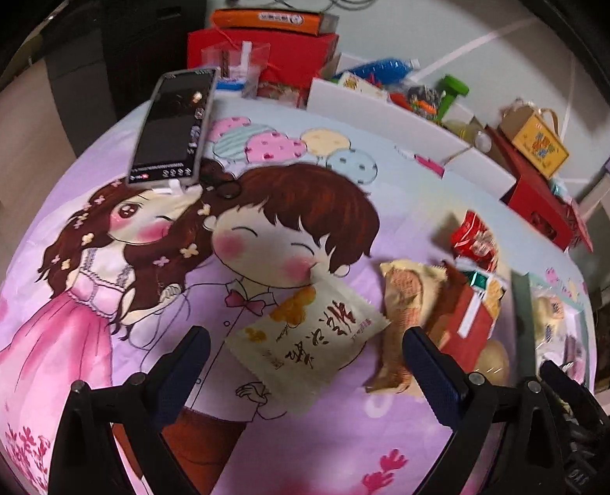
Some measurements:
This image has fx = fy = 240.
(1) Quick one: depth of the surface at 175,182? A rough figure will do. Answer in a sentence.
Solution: The surface at 175,182 appears at a camera distance of 18 cm.
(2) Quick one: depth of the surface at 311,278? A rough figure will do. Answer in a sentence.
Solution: The surface at 311,278 appears at a camera distance of 17 cm.
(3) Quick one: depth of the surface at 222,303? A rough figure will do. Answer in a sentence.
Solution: The surface at 222,303 appears at a camera distance of 15 cm.
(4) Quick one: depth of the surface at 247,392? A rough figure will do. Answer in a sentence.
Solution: The surface at 247,392 appears at a camera distance of 13 cm.
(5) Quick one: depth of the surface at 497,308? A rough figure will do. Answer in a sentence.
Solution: The surface at 497,308 appears at a camera distance of 15 cm.
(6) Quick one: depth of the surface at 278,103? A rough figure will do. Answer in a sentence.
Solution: The surface at 278,103 appears at a camera distance of 43 cm.
